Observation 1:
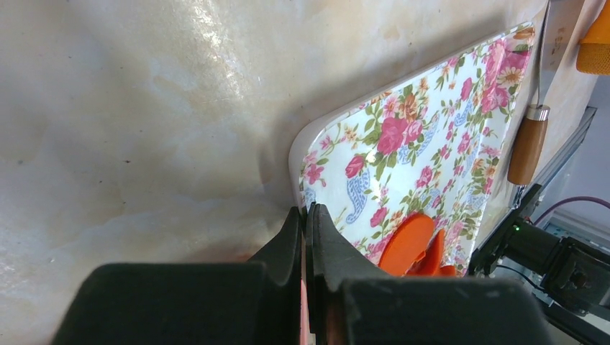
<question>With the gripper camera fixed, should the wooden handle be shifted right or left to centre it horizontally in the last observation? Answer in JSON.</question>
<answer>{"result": "left"}</answer>
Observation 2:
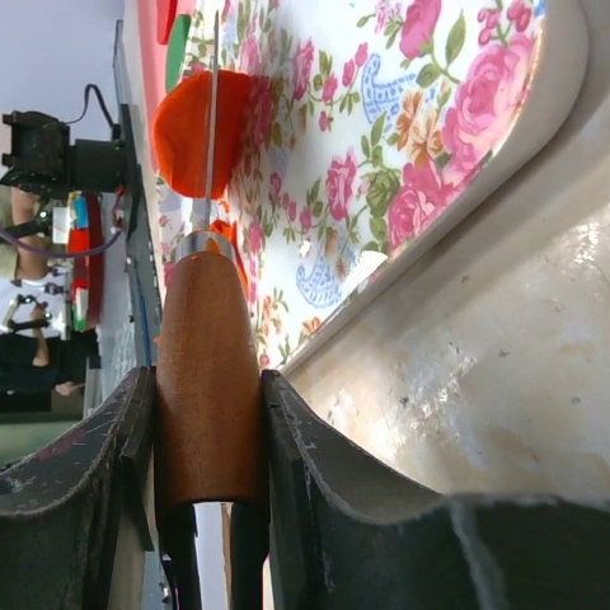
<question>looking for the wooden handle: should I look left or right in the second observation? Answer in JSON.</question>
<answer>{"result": "left"}</answer>
